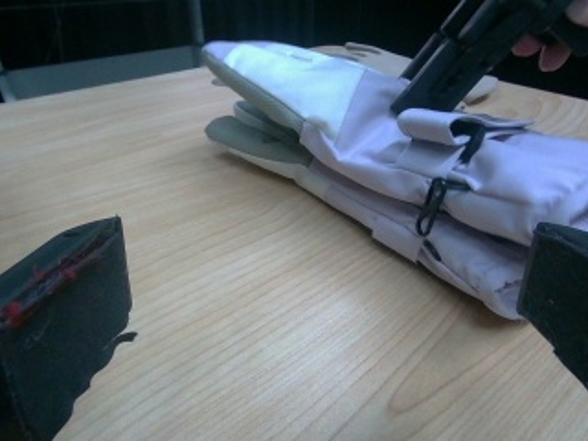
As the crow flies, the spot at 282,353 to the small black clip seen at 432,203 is 3.5 in.
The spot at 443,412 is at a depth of 5.4 in.
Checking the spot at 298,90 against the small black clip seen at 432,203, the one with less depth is the small black clip seen at 432,203.
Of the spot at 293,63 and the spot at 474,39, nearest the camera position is the spot at 474,39.
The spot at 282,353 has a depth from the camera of 6.2 in.
